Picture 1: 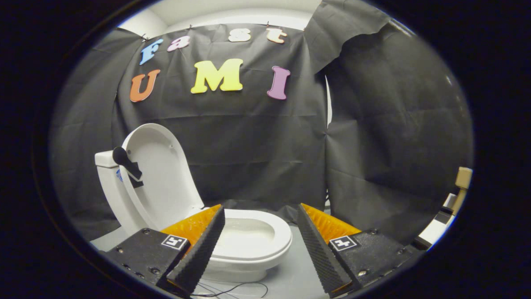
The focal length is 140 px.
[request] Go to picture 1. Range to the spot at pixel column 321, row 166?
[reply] 993 millimeters
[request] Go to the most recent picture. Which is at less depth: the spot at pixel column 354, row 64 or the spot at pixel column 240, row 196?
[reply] the spot at pixel column 354, row 64
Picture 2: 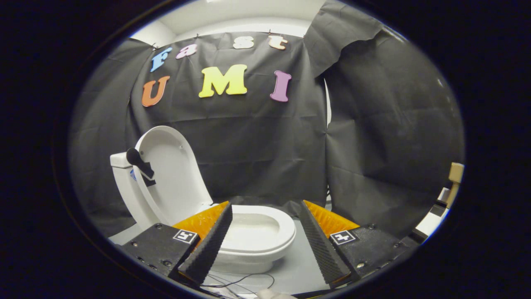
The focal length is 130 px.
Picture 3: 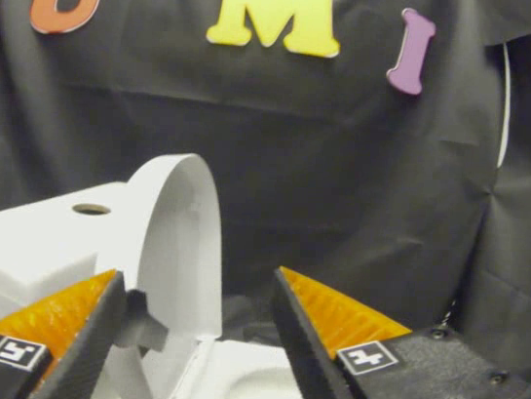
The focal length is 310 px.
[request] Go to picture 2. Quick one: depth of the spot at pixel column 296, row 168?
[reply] 1104 millimeters
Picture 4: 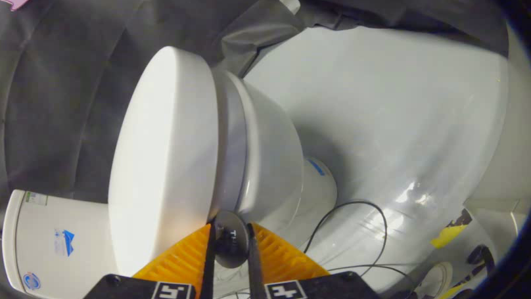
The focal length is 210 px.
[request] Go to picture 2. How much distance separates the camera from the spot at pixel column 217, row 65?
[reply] 825 millimeters
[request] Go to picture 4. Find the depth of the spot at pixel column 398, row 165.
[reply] 382 millimeters
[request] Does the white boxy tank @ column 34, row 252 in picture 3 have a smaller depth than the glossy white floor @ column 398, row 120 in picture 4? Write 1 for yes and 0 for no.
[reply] 1
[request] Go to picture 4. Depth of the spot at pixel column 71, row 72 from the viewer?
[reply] 503 millimeters
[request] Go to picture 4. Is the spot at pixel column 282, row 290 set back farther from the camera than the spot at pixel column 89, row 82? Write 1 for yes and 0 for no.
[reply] 0
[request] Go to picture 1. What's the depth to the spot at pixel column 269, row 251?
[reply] 315 millimeters
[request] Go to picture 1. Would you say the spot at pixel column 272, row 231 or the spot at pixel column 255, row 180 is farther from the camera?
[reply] the spot at pixel column 255, row 180
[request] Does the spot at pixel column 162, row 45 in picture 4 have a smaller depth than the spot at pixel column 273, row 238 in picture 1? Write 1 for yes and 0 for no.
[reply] 0
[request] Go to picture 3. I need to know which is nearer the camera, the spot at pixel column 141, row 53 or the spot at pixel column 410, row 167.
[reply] the spot at pixel column 141, row 53
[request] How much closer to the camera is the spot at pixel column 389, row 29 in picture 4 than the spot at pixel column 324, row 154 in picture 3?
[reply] 503 millimeters
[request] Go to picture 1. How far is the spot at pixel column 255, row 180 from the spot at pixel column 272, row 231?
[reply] 700 millimeters
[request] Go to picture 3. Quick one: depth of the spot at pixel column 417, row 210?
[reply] 986 millimeters
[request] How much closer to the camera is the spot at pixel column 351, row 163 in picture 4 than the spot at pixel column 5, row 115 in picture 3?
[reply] 312 millimeters
